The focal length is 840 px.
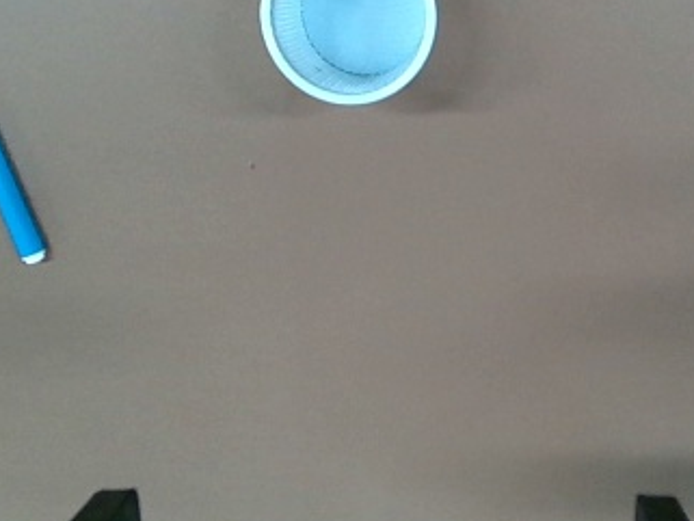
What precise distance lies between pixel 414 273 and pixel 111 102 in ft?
0.737

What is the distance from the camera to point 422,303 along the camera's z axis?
0.572 m

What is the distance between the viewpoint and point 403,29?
0.511 metres

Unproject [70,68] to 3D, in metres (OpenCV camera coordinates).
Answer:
(-0.174, -0.123, 0.548)

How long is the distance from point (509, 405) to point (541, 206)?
146mm

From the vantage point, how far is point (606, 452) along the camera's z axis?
1.943 feet

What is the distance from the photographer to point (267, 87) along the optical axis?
538mm

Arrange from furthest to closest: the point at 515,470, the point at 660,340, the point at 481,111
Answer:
the point at 515,470 > the point at 660,340 > the point at 481,111

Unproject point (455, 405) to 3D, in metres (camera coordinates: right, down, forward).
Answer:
(0.077, 0.102, 0.593)

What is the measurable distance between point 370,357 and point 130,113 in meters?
0.227

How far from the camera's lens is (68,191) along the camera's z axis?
57.4 cm

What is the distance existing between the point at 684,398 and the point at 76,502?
44.6cm

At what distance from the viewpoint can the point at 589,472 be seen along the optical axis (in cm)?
59.9

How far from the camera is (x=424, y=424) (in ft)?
1.969

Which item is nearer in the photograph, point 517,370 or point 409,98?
point 409,98

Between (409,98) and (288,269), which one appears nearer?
(409,98)

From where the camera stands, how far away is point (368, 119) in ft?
1.762

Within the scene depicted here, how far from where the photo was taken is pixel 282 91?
53.8 cm

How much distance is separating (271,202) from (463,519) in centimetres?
27.3

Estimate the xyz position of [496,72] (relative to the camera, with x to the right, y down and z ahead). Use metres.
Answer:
(0.094, -0.119, 0.518)

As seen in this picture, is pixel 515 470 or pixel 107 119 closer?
pixel 107 119

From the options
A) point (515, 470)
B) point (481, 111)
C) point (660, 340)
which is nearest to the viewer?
point (481, 111)

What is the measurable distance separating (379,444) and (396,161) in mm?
207
